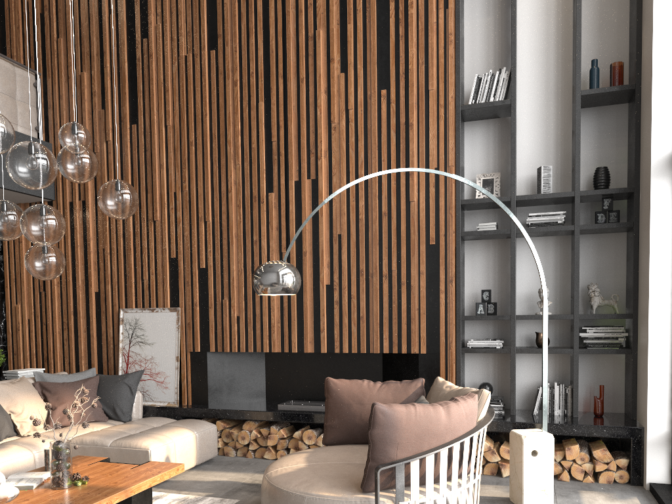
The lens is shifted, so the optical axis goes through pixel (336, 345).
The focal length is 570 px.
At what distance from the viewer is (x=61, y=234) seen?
10.9 ft

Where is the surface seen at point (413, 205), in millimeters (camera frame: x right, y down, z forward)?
(682, -1231, 5034)

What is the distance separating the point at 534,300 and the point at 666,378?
1.34 m

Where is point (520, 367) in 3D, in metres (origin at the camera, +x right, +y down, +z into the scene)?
(1.70, 0.21, 5.31)

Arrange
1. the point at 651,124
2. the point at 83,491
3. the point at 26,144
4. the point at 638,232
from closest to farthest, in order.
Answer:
the point at 26,144, the point at 83,491, the point at 651,124, the point at 638,232

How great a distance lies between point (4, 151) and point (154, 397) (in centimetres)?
324

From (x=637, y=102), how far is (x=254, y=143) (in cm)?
330

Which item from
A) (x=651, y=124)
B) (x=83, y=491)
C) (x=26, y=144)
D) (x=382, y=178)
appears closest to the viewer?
(x=26, y=144)

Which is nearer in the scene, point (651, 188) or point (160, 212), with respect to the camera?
point (651, 188)

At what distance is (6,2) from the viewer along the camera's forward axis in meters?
6.30

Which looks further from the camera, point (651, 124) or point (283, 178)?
point (283, 178)

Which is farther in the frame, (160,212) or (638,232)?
(160,212)

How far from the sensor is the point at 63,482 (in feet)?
11.1

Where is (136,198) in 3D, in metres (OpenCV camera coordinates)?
(-1.22, -0.90, 3.50)

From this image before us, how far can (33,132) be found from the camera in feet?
20.0

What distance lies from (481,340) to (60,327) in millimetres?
4501

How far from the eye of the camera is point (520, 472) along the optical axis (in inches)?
156

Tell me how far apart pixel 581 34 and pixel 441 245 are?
2.21 m

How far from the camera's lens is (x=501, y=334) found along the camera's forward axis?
534 cm

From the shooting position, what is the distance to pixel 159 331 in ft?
19.3

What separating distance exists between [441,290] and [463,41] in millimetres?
2341

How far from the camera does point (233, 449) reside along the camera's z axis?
18.3 ft

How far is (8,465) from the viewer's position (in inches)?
164
